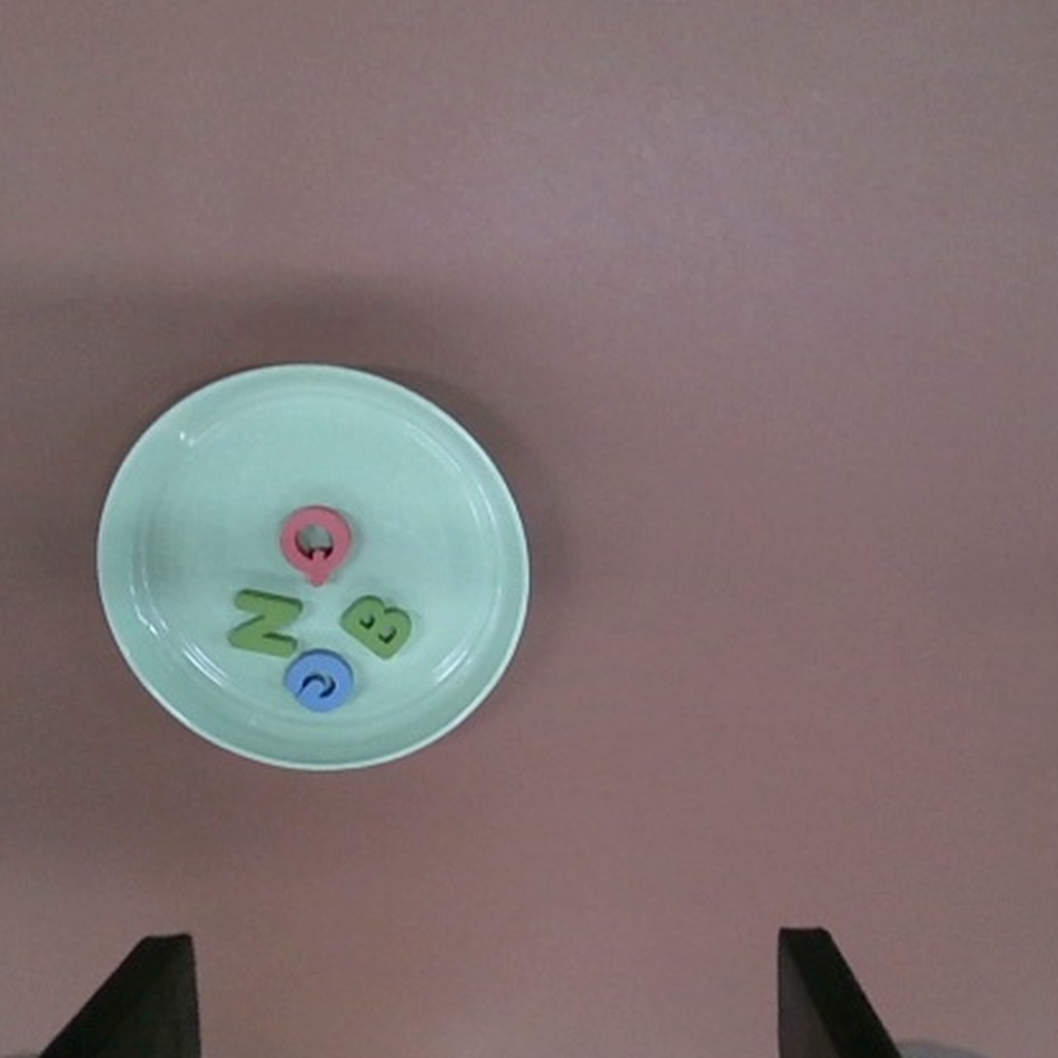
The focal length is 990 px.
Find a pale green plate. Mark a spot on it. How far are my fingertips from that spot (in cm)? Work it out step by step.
Where the fingertips would meet: at (487, 947), depth ≈ 16.4 cm
Pale green plate: at (268, 443), depth ≈ 45.5 cm
Forward = object depth - fingertip depth = 45.5 - 16.4 = 29.1 cm
Right of the fingertips ≈ -12.1 cm
Down from the fingertips ≈ -12.7 cm
Distance = sqrt(forward^2 + right^2 + down^2) = sqrt(29.1^2 + (-12.1)^2 + (-12.7)^2) = 34.0 cm
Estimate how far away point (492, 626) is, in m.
0.48
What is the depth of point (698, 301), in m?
0.45
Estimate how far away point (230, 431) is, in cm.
45.0
